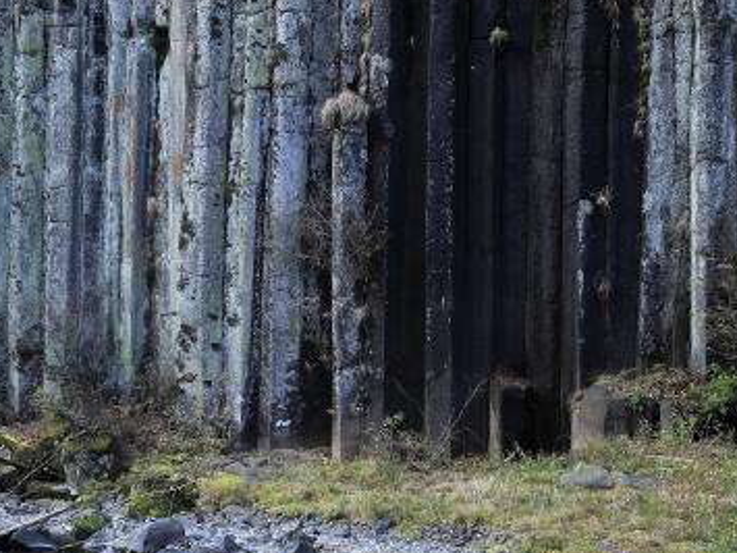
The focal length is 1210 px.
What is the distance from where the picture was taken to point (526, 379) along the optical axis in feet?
48.3

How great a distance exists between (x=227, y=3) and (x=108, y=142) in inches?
116

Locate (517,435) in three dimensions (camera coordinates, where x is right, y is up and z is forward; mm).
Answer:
(1777, -1898, 14399)

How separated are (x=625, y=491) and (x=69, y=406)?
363 inches

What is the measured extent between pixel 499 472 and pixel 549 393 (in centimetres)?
200

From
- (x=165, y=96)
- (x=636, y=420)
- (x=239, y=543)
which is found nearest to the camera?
(x=239, y=543)

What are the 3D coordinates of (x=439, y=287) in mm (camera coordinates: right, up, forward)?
(851, -145, 14721)

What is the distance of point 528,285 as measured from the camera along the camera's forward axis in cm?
1497

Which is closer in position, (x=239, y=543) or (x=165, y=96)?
(x=239, y=543)

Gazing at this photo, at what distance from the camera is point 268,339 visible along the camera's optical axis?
15.5m

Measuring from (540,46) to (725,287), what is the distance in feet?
12.5

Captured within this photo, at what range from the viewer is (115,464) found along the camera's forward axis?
1529cm

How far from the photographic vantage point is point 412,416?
1494 centimetres

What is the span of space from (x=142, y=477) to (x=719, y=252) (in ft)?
23.9

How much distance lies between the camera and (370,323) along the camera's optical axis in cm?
1498

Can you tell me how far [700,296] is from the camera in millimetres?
13662

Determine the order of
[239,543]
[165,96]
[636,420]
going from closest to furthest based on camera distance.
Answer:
[239,543], [636,420], [165,96]

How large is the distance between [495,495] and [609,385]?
2827 millimetres

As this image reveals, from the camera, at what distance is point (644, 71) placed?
1477cm

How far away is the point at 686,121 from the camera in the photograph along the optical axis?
14.3 m

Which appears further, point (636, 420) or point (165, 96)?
point (165, 96)

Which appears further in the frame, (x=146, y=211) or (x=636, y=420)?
(x=146, y=211)

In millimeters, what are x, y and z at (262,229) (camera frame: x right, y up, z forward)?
(-1397, 608, 15887)
